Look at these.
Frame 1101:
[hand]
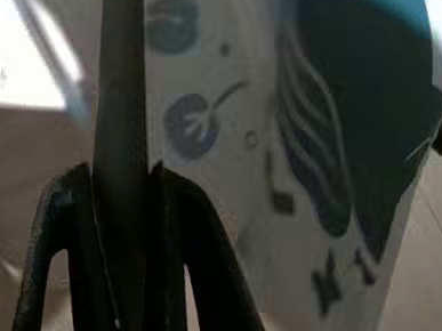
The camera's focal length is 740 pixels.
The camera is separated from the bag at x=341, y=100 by 21.0 cm.
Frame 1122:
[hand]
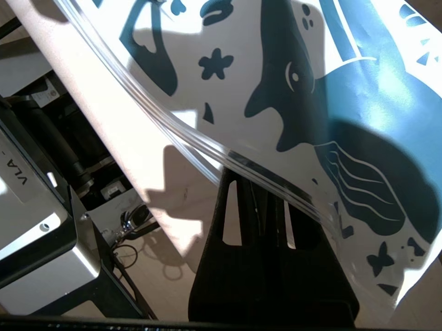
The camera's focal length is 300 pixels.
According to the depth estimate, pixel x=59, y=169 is 44.9 cm from the camera.
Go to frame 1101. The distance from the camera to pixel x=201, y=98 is 20.9 cm.
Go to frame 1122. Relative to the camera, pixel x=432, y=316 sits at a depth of 114.6 cm.
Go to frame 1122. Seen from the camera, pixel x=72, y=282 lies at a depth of 40.1 cm.
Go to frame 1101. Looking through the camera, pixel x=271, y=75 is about 20.8 cm away.
